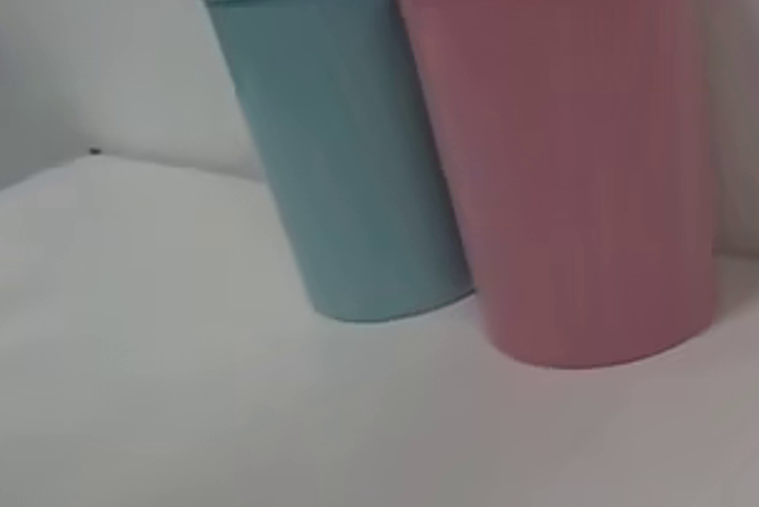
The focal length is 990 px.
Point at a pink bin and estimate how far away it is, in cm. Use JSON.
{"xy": [565, 101], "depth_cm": 48.0}
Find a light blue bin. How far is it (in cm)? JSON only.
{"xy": [323, 73], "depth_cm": 56.9}
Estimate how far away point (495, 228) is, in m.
0.539
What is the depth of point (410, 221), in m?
0.622
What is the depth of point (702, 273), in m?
0.562
